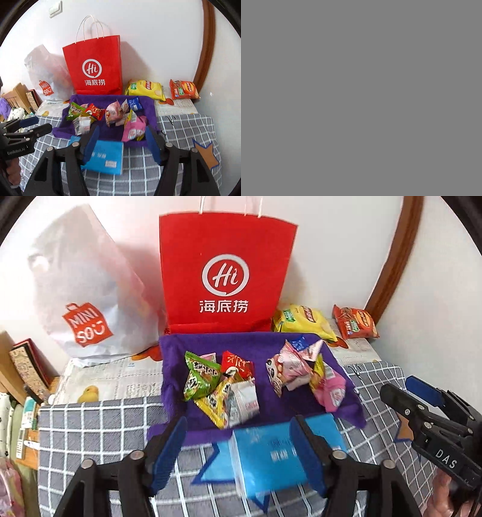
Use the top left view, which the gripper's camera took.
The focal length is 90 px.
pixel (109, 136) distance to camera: 28.9 cm
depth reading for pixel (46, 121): 32.1 cm
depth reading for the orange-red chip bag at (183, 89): 41.3 cm
